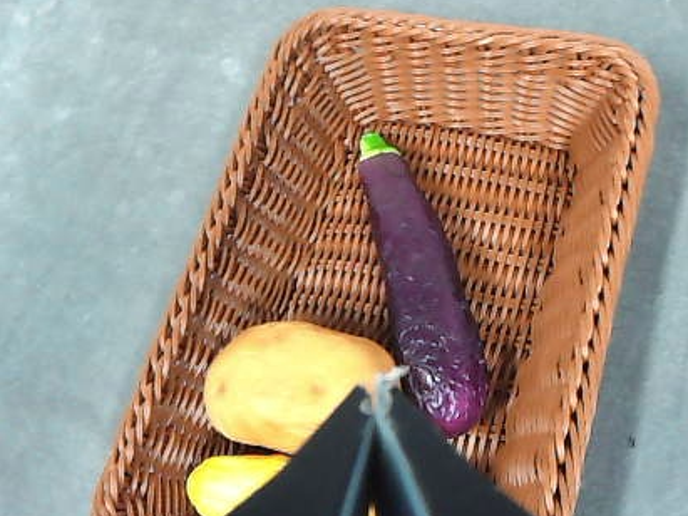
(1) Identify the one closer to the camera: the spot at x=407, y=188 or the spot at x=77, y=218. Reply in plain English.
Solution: Weighing the spot at x=407, y=188 against the spot at x=77, y=218 for camera distance, the nearer is the spot at x=407, y=188.
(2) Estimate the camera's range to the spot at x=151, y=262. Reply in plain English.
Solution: The camera is separated from the spot at x=151, y=262 by 0.44 m.
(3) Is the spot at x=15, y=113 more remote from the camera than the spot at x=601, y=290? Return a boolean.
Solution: true
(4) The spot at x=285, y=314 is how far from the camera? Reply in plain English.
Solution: From where the picture was taken, the spot at x=285, y=314 is about 0.40 m away.
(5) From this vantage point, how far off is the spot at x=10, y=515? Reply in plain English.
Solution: In this image, the depth of the spot at x=10, y=515 is roughly 0.40 m.
